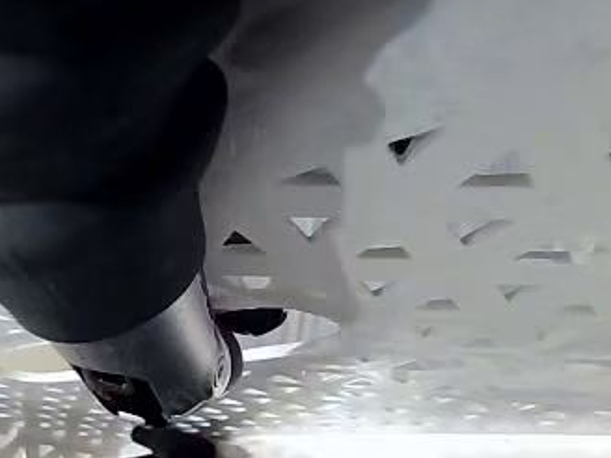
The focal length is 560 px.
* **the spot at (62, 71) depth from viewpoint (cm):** 4.4
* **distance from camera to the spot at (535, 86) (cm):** 6.0
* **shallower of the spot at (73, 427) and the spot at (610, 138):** spot at (610, 138)
